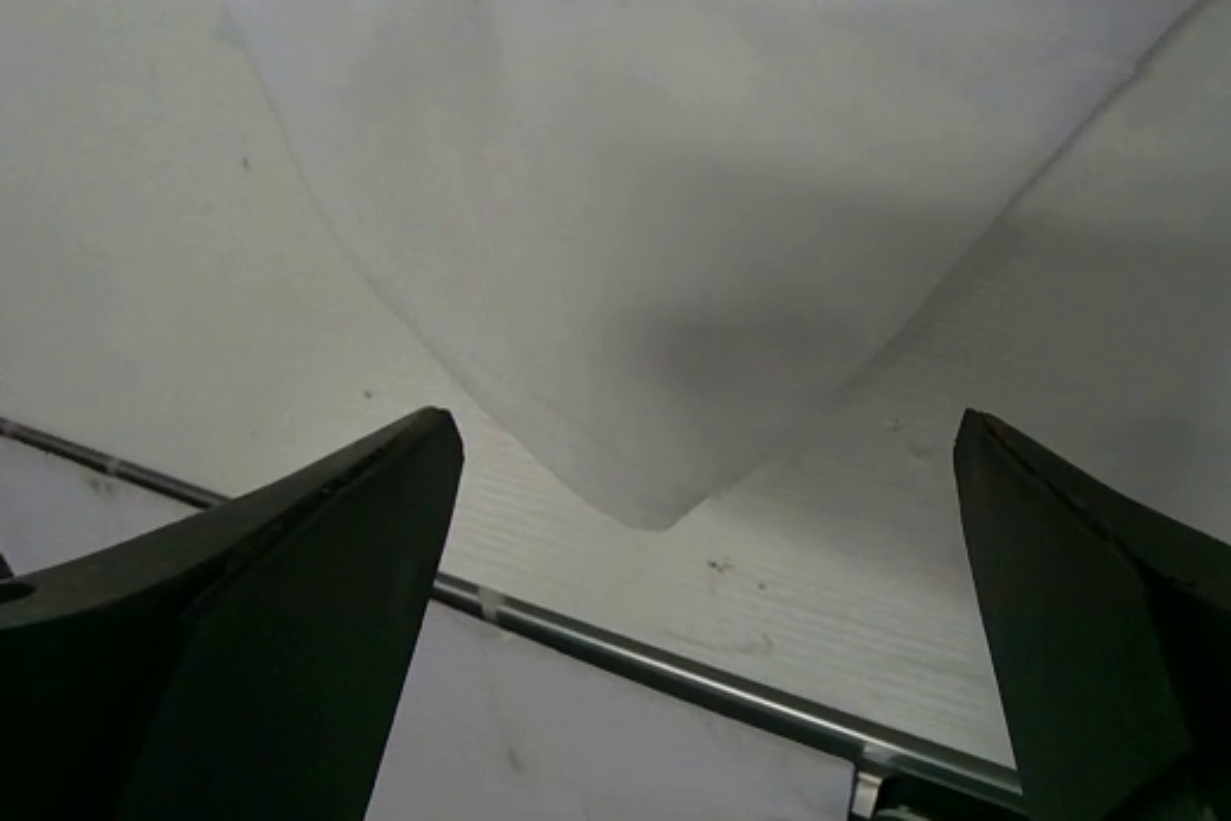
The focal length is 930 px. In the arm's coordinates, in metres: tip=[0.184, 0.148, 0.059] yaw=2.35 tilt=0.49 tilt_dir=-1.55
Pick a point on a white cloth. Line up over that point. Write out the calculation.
White cloth: pixel (662, 53)
Spot straight below the gripper: (803, 290)
Gap right in the image ≈ -0.029 m
Gap up in the image ≈ 0.046 m
Image right, in the arm's axes = (cos(yaw), sin(yaw)) = (cos(2.35), sin(2.35)) = (-0.703, 0.711)
Image up, in the arm's axes = (-sin(yaw), cos(yaw)) = (-0.711, -0.703)
Move = gap right · image right + gap up · image up = -0.029 · (-0.703, 0.711) + 0.046 · (-0.711, -0.703) = (-0.012, -0.053) m
New position = tip + move = (0.184, 0.148) + (-0.012, -0.053) = (0.172, 0.095) m
Distance to move = √((-0.012)² + (-0.053)²) = 0.054 m
Already lined up (within 0.02 m)? 0.054 ≥ 0.02, so no
